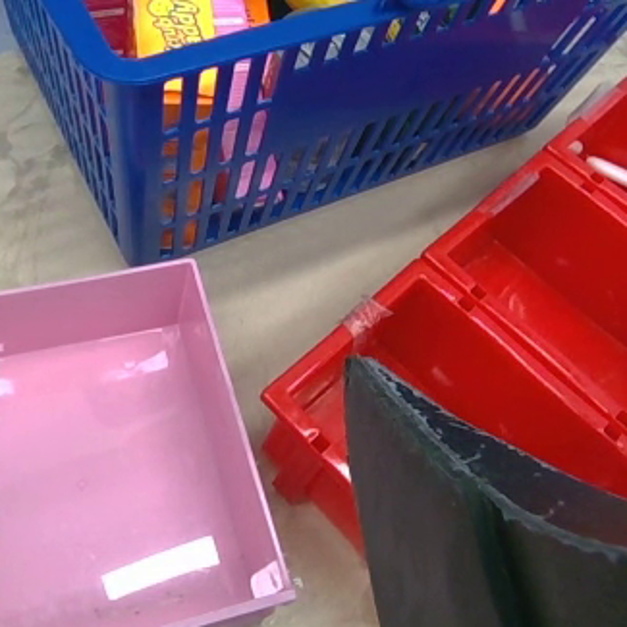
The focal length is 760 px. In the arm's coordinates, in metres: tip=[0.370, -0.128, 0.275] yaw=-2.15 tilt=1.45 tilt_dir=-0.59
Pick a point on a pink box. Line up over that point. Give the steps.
Pink box: at (89, 494)
Where the gripper would land: (147, 607)
Offset right in the image ≈ -0.032 m
Offset up in the image ≈ 0.052 m
Image right, in the arm's axes = (cos(yaw), sin(yaw)) = (cos(-2.15), sin(-2.15)) = (-0.547, -0.837)
Image up, in the arm's axes = (-sin(yaw), cos(yaw)) = (0.837, -0.547)
Move = offset right × image right + offset up × image up = -0.032 × (-0.547, -0.837) + 0.052 × (0.837, -0.547) = (0.061, -0.002) m
Goal = tip + move = (0.370, -0.128) + (0.061, -0.002) = (0.431, -0.130) m
Distance to move = √(0.061² + (-0.002)²) = 0.061 m
Lined up before the move (within 0.02 m)? 0.061 ≥ 0.02, so no
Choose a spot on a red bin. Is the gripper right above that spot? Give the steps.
Red bin: at (581, 301)
Where the gripper would land: (147, 607)
Offset right in the image ≈ 0.266 m
Offset up in the image ≈ 0.178 m
Image right, in the arm's axes = (cos(yaw), sin(yaw)) = (cos(-2.15), sin(-2.15)) = (-0.547, -0.837)
Image up, in the arm's axes = (-sin(yaw), cos(yaw)) = (0.837, -0.547)
Move = offset right × image right + offset up × image up = 0.266 × (-0.547, -0.837) + 0.178 × (0.837, -0.547) = (0.003, -0.320) m
Goal = tip + move = (0.370, -0.128) + (0.003, -0.320) = (0.373, -0.448) m
Distance to move = √(0.003² + (-0.320)²) = 0.320 m
Lined up (within 0.02 m)? 0.320 ≥ 0.02, so no
